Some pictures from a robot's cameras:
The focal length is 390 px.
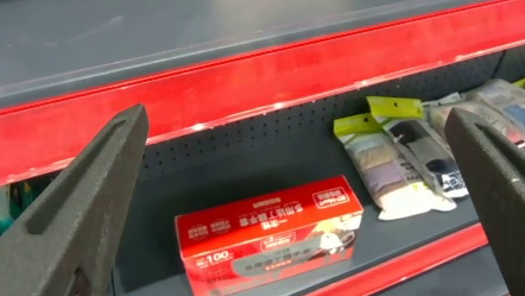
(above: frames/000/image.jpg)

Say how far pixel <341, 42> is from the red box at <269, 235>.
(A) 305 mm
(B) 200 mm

A

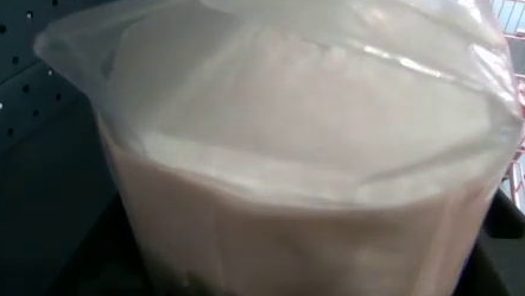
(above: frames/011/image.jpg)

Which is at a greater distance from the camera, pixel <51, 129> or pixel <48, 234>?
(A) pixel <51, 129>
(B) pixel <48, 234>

A

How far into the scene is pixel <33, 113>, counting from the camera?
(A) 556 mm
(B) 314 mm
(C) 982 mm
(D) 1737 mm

B

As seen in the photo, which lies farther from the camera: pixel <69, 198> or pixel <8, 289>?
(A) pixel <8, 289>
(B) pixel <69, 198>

B

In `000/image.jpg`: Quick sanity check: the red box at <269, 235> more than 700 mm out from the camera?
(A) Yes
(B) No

B

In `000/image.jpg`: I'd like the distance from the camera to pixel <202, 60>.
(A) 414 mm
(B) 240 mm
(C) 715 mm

B

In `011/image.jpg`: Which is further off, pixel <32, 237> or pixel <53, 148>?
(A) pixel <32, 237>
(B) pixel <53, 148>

B

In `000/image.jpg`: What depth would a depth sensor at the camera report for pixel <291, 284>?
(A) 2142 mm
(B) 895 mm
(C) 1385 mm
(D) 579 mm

D

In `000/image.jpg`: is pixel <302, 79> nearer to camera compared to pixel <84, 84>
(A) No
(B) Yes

A

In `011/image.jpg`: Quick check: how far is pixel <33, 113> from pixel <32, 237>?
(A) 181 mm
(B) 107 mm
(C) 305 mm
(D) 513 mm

B

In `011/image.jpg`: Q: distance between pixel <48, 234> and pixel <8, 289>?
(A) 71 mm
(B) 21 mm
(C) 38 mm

C

